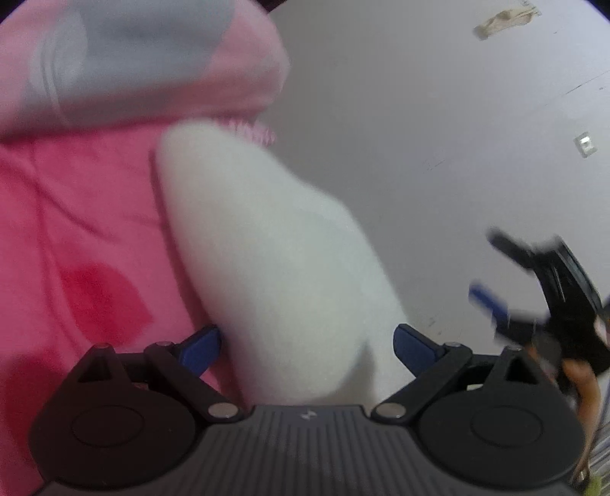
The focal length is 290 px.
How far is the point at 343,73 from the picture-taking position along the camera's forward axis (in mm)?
931

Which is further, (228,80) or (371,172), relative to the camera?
(371,172)

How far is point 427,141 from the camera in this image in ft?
2.777

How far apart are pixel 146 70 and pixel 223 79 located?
3.28 inches

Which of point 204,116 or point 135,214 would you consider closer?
point 135,214

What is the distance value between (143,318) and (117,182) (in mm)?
74

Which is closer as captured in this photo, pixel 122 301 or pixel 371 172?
pixel 122 301

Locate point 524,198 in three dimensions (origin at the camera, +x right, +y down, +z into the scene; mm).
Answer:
(719, -215, 730)

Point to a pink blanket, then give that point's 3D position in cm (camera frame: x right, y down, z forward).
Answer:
(76, 237), at (-10.0, -1.1, 9.2)

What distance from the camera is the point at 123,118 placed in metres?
0.134

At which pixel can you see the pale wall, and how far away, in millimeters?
(419, 114), 844 millimeters

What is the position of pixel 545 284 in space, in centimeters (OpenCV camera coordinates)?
(18.7, 1.7, 16.6)

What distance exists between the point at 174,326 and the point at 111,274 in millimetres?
38

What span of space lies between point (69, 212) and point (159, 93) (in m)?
0.105

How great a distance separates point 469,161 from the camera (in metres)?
0.796

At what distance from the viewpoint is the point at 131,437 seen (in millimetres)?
42

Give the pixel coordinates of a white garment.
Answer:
(266, 243)

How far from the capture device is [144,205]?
0.431 ft

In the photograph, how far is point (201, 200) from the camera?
0.127 m

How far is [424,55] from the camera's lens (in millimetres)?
793
